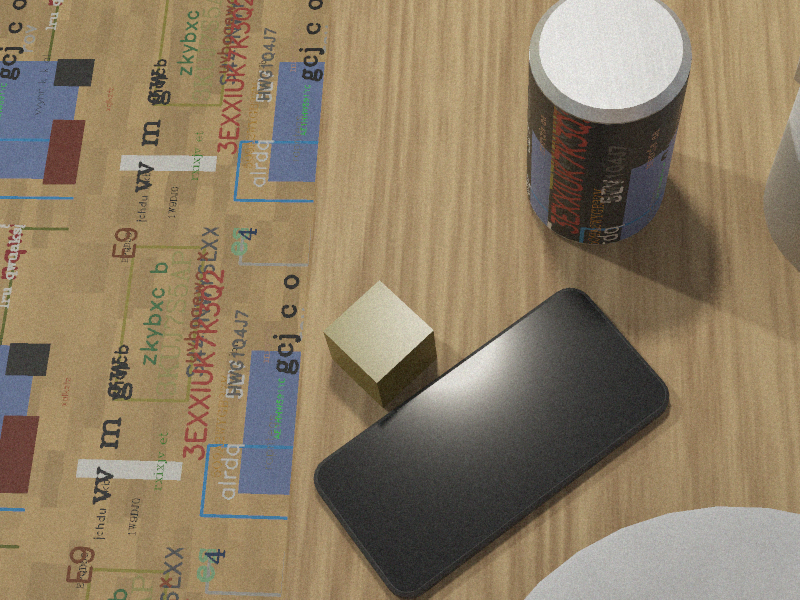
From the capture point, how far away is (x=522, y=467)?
24.86 inches

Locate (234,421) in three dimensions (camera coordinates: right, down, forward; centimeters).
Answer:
(-15.4, 11.3, 133.2)

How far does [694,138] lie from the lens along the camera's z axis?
2.292 ft

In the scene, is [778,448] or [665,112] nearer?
[665,112]

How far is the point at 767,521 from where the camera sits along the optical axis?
1.986ft

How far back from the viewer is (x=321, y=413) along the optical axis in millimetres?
657

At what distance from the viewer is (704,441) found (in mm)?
639

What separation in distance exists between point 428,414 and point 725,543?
14.1 cm

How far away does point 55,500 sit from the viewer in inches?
51.76

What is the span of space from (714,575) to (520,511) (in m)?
0.086

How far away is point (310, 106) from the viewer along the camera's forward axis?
146.0 centimetres

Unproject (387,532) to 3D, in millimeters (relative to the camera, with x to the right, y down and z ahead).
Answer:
(-5, 102, 624)

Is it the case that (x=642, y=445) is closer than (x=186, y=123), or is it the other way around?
(x=642, y=445)

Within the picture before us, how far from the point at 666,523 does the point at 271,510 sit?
0.732 m

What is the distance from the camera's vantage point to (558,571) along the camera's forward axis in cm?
60.3

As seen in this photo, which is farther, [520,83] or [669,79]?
[520,83]

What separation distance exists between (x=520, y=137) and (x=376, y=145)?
0.071 meters

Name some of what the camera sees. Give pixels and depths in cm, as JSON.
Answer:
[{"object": "can", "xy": [603, 115], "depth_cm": 57.0}, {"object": "block", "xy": [381, 344], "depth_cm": 63.0}]
